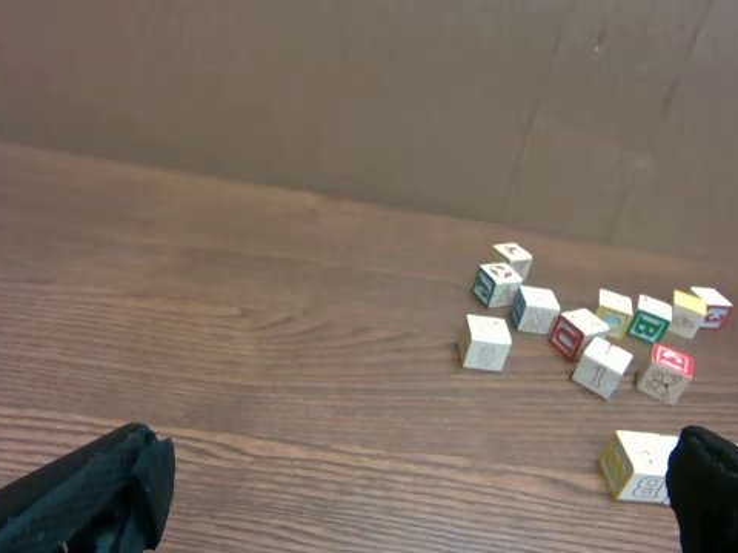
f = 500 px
I need to move sideways to line up with the line-drawing cube located at x=535, y=304, and the move is 11.0 cm to the right.
The left/right displacement of the red-faced cube located at x=580, y=324 relative to the tool tip is 14.2 cm to the right.
To line up with the animal cube located at x=485, y=340, the gripper must shift right.
Measured along the approach axis, the fingertips are short of the animal cube located at x=485, y=340 by 23.4 cm.
For the fingertips to be even with the red-faced cube located at x=580, y=324, the arm must advance 27.3 cm.
In the gripper's forward direction, the gap from the tips to the line-drawing cube located at x=535, y=304 measures 29.3 cm.
